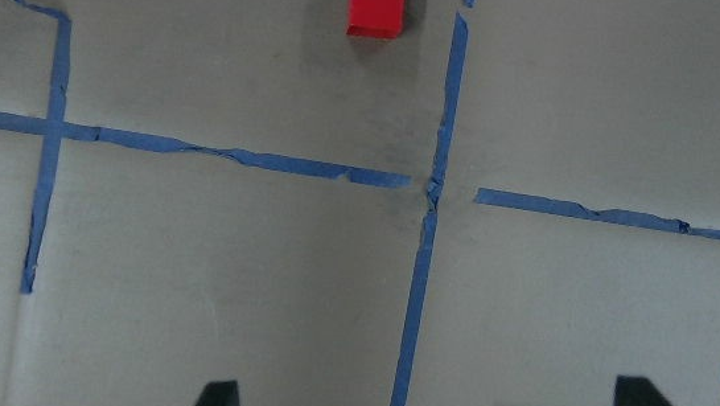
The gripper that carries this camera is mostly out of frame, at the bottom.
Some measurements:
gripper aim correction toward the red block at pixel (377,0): left 1.3 centimetres; up 13.5 centimetres
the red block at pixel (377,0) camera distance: 35.8 centimetres
